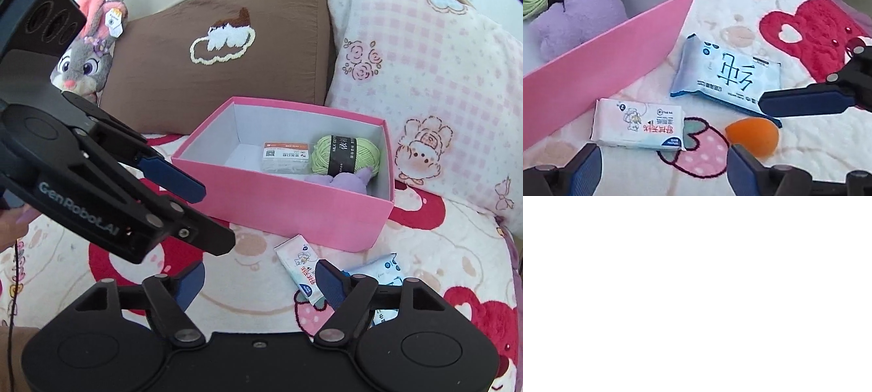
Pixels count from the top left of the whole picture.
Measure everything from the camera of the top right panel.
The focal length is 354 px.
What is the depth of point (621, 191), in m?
0.300
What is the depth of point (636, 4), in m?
0.381
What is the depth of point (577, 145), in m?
0.316
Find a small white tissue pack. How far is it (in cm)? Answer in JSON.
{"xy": [641, 131], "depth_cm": 31.9}
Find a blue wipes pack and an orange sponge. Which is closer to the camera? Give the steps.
Blue wipes pack: pixel (726, 73), depth ≈ 37.2 cm
Orange sponge: pixel (752, 138), depth ≈ 33.0 cm
Compare the depths: 33.0 < 37.2
Closer: orange sponge
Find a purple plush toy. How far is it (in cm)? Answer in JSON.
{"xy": [577, 19], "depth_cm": 34.8}
